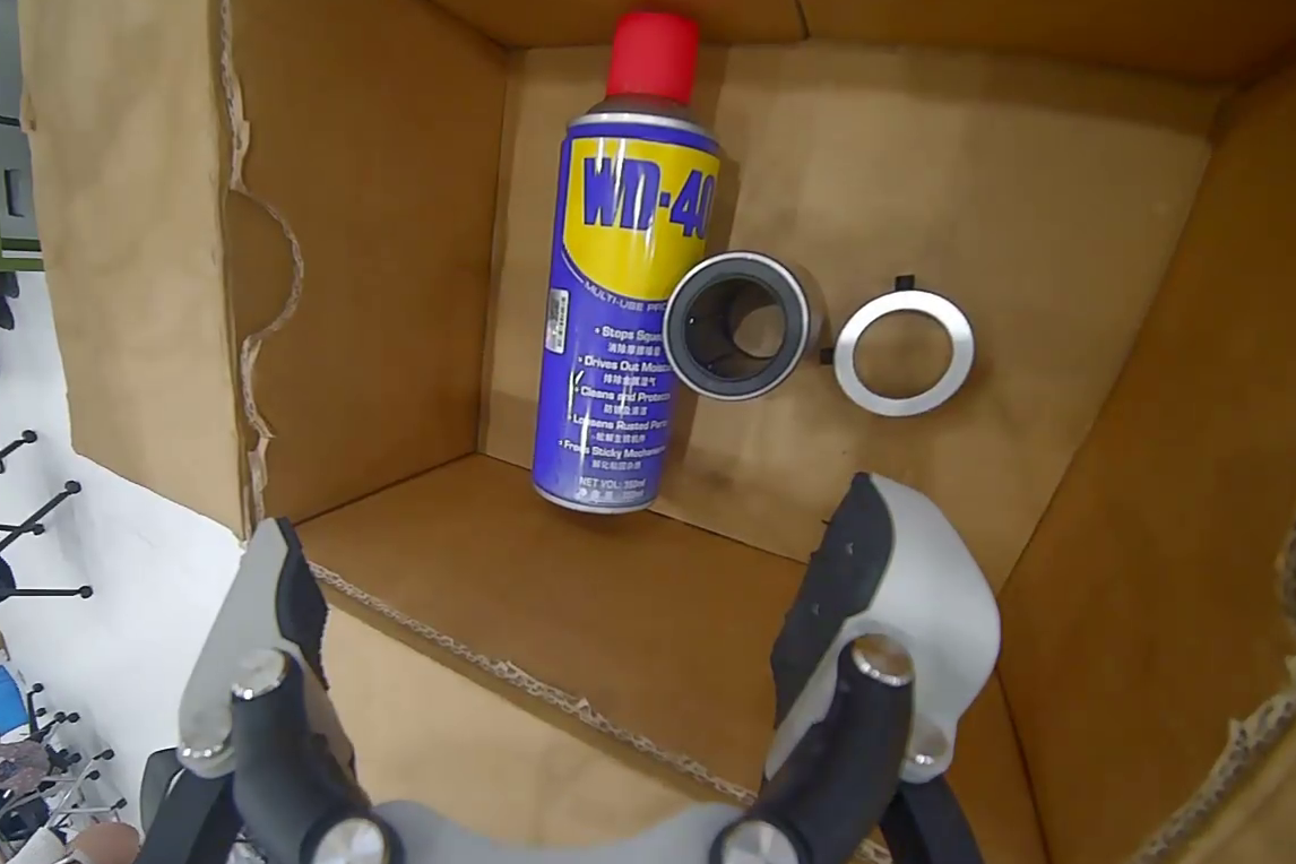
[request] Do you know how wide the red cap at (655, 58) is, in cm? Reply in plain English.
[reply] The physical width of the red cap at (655, 58) comes out to 3.2 cm.
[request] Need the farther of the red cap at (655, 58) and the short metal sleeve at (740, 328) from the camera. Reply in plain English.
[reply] Given the red cap at (655, 58) and the short metal sleeve at (740, 328), the farther one from the lens is the short metal sleeve.
